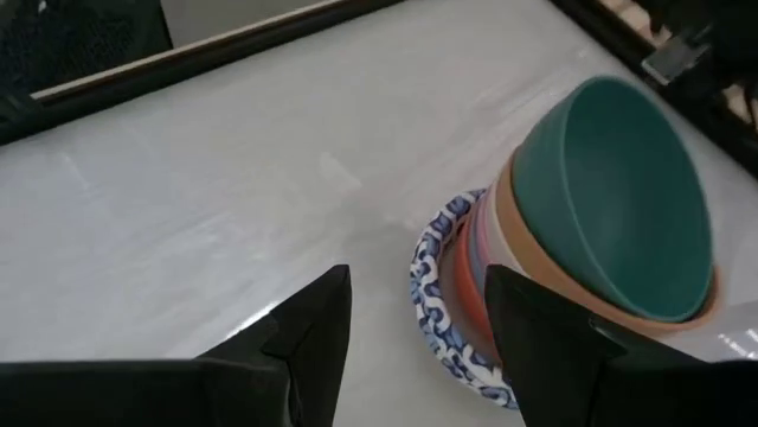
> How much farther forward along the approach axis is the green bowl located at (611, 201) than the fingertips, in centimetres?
Roughly 16.6 cm ahead of the tips.
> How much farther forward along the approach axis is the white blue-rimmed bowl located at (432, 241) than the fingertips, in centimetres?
Roughly 18.2 cm ahead of the tips.
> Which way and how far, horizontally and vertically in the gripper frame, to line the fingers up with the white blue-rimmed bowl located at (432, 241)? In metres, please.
The gripper should go 0.029 m to the right and 0.067 m down.
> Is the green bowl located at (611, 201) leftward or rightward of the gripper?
For the green bowl located at (611, 201), it's right.
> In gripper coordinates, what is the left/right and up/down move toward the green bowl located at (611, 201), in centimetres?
The sideways and vertical offset from the gripper's axis to the green bowl located at (611, 201) is 15.4 cm to the right and 2.8 cm down.
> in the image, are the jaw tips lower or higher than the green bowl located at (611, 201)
In the image, the jaw tips appear lower than the green bowl located at (611, 201).
